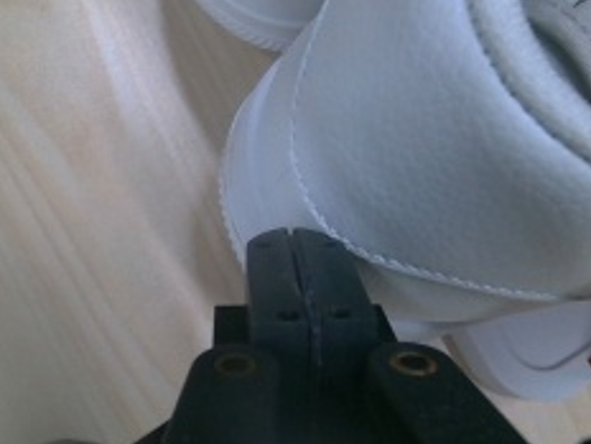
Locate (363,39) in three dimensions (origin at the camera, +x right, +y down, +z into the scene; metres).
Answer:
(0.010, -0.027, 0.085)

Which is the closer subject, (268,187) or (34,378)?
(268,187)

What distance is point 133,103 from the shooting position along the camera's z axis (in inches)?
6.96

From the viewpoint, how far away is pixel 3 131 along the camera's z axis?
6.52 inches

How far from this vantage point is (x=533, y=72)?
2.83 inches

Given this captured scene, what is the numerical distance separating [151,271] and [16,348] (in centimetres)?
4.5

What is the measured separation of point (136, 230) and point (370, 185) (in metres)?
0.099

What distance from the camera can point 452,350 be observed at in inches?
7.20

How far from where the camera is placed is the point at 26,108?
0.553 ft

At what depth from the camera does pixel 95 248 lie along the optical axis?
0.165 meters

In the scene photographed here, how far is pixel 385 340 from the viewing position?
3.30 inches

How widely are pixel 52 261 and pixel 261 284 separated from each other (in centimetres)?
9.9

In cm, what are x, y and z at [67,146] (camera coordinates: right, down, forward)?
(-7.2, -2.4, 16.9)

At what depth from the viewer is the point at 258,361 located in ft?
0.225

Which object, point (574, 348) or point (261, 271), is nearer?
point (261, 271)

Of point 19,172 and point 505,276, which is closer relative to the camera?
point 505,276

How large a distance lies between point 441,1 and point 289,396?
0.188ft

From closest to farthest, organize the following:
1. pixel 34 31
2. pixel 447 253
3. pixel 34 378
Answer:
1. pixel 447 253
2. pixel 34 378
3. pixel 34 31

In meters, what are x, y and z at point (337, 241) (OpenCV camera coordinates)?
(0.007, 0.004, 0.101)

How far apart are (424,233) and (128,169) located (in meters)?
0.111

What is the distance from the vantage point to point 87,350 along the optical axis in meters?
0.159

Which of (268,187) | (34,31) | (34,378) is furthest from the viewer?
(34,31)
